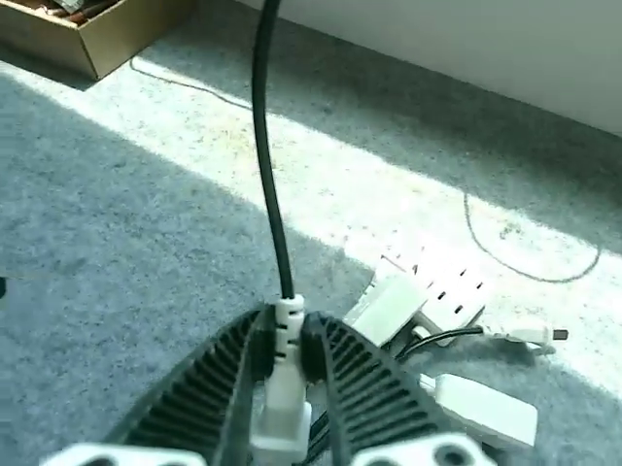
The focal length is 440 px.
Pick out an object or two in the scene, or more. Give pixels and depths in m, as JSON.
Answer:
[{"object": "white two-prong plug", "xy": [281, 389], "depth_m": 0.117}, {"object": "white outlet block", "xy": [441, 291], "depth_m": 0.255}]

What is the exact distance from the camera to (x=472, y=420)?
213mm

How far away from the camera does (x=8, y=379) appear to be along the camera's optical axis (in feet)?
0.756

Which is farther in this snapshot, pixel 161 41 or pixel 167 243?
pixel 161 41

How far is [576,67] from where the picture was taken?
0.361m

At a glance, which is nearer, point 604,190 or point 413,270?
point 413,270

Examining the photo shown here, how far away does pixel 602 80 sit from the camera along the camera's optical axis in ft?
1.177

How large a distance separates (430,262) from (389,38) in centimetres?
24.7

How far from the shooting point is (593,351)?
261 mm

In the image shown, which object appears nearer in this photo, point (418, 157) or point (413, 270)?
point (413, 270)

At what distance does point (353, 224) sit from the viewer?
0.306 meters

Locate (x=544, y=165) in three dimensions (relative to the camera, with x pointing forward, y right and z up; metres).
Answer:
(0.354, 0.179, 0.055)

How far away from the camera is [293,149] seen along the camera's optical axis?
0.347 meters

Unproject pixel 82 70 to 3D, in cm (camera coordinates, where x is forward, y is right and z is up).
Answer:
(38.3, -20.9, 14.2)

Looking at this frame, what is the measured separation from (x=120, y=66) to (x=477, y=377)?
387mm

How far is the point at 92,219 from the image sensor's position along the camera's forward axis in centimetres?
29.6

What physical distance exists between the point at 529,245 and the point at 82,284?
0.292 m

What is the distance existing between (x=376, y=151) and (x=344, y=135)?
1.22 inches
